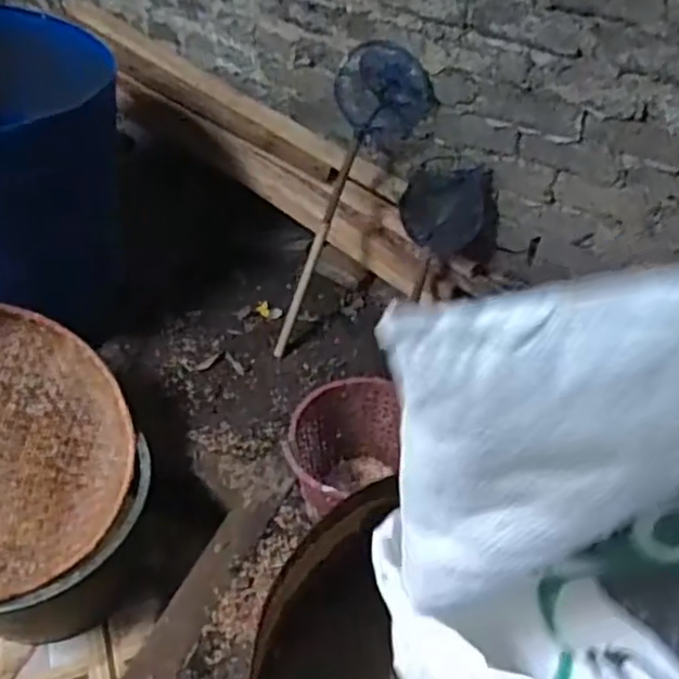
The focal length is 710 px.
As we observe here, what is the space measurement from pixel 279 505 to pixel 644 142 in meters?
1.10

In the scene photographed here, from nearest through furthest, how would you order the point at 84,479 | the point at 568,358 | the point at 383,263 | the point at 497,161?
the point at 568,358
the point at 84,479
the point at 497,161
the point at 383,263

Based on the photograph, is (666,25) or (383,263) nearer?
(666,25)

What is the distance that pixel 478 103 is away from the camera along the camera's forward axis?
5.243 ft

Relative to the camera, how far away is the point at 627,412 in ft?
1.17

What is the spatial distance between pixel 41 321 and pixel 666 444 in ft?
4.45

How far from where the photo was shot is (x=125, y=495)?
1.43 metres

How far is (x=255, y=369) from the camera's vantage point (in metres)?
1.83

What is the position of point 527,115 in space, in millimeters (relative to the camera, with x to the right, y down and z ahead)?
(418, -498, 1571)

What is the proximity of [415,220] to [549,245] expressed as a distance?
0.34 meters

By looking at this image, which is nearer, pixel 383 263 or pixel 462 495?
pixel 462 495

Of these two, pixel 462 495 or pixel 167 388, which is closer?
pixel 462 495

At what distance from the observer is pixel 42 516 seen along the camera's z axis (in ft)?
4.57

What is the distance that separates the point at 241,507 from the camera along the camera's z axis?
5.085ft

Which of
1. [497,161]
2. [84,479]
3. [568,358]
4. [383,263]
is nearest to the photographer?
[568,358]

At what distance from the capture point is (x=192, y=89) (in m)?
1.91

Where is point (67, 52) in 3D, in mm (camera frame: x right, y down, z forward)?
(-669, -707, 1742)

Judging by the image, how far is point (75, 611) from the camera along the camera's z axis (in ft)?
4.89

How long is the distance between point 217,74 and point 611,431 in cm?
177.3

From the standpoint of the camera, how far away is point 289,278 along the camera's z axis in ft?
6.68

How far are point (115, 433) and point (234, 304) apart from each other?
2.224ft

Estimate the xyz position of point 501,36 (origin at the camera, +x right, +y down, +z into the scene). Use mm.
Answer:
(340, -636, 1484)

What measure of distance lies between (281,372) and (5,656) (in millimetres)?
863
